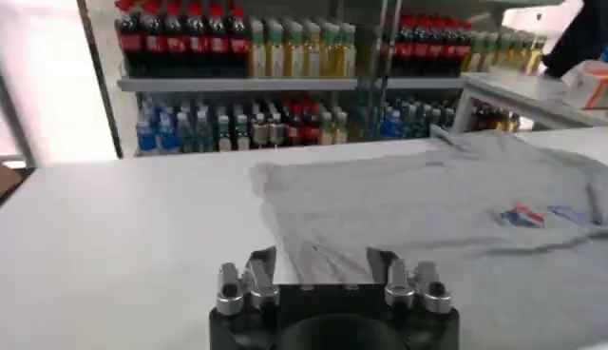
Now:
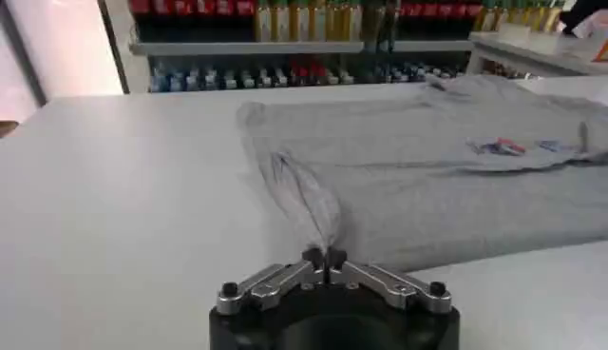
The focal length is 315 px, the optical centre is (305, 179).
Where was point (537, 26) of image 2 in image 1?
[520, 66]
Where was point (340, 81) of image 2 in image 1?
[334, 117]
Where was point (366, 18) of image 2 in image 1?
[359, 57]
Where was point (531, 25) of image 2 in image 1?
[517, 67]
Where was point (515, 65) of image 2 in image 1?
[507, 107]
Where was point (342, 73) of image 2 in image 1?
[335, 108]
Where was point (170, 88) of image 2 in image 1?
[160, 125]
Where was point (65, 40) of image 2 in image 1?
[48, 69]
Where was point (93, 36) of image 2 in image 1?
[79, 66]
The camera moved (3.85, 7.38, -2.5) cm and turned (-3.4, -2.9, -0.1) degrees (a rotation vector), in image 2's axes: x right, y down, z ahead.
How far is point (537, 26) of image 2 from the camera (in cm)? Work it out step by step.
Same point in image 1: (520, 66)
Lens distortion: small
Corrected for the turn = (520, 66) rotated by (3.4, 2.9, 0.1) degrees = (550, 40)
Shift in y = 40 - 26 = 14 px
Pixels from centre = 40 - 179 = -139 px
Depth = (focal length * move down - pixels from centre * move ahead) / shift = (315 * 7.38 - (-139) * (-2.5)) / 14 = (2324.7 - 347.5) / 14 = 1977.2 / 14 = 141.2 cm
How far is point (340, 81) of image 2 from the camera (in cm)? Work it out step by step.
Same point in image 1: (334, 117)
Lens distortion: small
Corrected for the turn = (334, 117) rotated by (3.4, 2.9, 0.1) degrees = (351, 97)
Shift in y = 97 - 81 = 16 px
Pixels from centre = 97 - 179 = -82 px
Depth = (focal length * move down - pixels from centre * move ahead) / shift = (315 * 7.38 - (-82) * (-2.5)) / 16 = (2324.7 - 205) / 16 = 2119.7 / 16 = 132.5 cm
